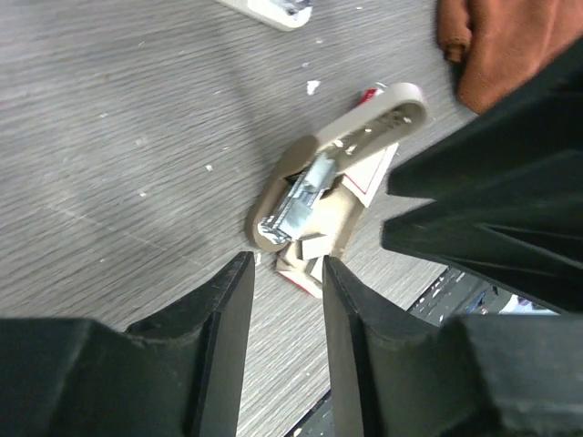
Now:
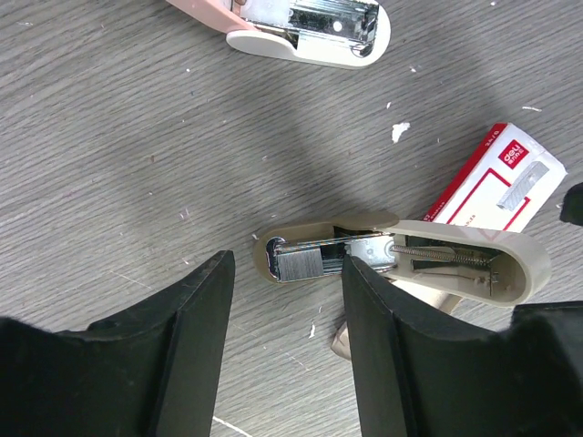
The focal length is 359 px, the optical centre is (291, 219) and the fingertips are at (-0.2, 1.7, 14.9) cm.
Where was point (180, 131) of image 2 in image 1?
[138, 53]
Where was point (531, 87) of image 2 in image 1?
[381, 70]
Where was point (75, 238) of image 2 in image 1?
[1, 161]
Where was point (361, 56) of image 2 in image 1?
[292, 18]
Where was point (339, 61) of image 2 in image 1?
[277, 19]
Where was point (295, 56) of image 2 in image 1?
[246, 7]
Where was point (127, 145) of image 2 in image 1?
[76, 56]
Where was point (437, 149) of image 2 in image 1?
[334, 105]
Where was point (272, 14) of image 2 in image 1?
out of view
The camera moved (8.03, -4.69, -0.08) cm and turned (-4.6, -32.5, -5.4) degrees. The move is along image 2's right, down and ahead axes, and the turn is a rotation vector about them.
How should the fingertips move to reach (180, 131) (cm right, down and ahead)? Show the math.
Same point in image 1: (138, 53)
Lens distortion: small
Corrected for the turn = (138, 53) rotated by (4.6, 32.5, 5.4) degrees = (366, 23)
Parallax in x = 366 - 180 = 186 px
Pixels from centre = 366 - 291 = 75 px
Depth = (focal length * move right - pixels from centre * move ahead) / parallax = (359 * 8.03 - 75 * (-0.08)) / 186 = (2882.77 - (-6)) / 186 = 2888.77 / 186 = 15.5 cm
Right of the camera = (x - centre x) * depth / focal length = (180 - 291) * 15.5 / 359 = -4.8 cm
Down from the camera = (y - centre y) * depth / focal length = (131 - 219) * 15.5 / 359 = -3.8 cm
Offset = (right, down, depth) - fingertips = (-4.8, -3.8, 15.5) - (-0.2, 1.7, 14.9) = (-4.6, -5.5, 0.6) cm
Between the fingers? no
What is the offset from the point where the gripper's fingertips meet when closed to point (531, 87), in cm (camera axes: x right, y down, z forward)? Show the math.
Same point in image 1: (381, 70)
Lens distortion: small
Corrected for the turn = (381, 70) rotated by (4.6, 32.5, 5.4) degrees = (711, -15)
Parallax in x = 711 - 531 = 180 px
Pixels from centre = 711 - 291 = 420 px
Depth = (focal length * move right - pixels from centre * move ahead) / parallax = (359 * 8.03 - 420 * (-0.08)) / 180 = (2882.77 - (-33.6)) / 180 = 2916.37 / 180 = 16.2 cm
Right of the camera ≈ 11.0 cm
Down from the camera ≈ -6.1 cm
Offset = (right, down, depth) - fingertips = (11.0, -6.1, 16.2) - (-0.2, 1.7, 14.9) = (11.2, -7.8, 1.3) cm
Between the fingers? no
